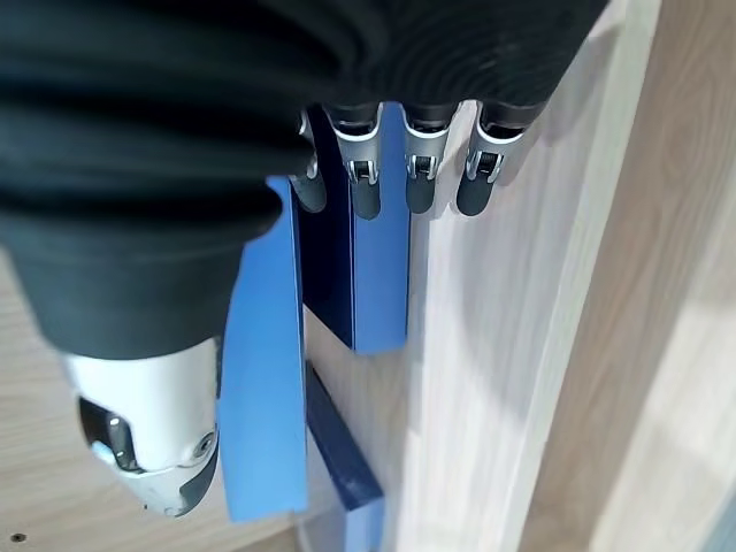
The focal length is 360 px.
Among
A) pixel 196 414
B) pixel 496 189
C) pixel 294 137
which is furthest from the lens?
pixel 496 189

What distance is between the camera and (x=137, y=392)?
7.1cm

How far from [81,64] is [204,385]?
6.2 cm

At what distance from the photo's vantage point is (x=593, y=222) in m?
0.14

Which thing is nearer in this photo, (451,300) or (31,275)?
(31,275)

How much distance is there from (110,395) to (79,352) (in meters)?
0.01

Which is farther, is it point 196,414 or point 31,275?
point 196,414

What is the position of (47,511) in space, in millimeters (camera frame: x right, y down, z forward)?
(-401, 293, 472)

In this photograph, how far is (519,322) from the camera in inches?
6.52

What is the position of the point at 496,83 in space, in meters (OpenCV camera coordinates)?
(0.030, -0.042, 0.073)

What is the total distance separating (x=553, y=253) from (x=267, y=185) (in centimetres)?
12.5

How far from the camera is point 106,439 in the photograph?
8.0 cm

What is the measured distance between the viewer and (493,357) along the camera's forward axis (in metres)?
0.18

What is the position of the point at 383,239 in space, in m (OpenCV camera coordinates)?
(0.020, -0.030, 0.208)

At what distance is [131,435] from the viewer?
7.8cm

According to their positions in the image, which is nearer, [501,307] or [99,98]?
[99,98]

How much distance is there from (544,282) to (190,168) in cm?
14.6

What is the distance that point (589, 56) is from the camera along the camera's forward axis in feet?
0.40

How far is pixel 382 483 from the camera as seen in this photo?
12.26 inches

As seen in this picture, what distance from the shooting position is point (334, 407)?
38.8 centimetres

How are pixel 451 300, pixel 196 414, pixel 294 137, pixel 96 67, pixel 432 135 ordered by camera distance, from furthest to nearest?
pixel 451 300
pixel 432 135
pixel 196 414
pixel 294 137
pixel 96 67

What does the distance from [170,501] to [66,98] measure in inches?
3.98
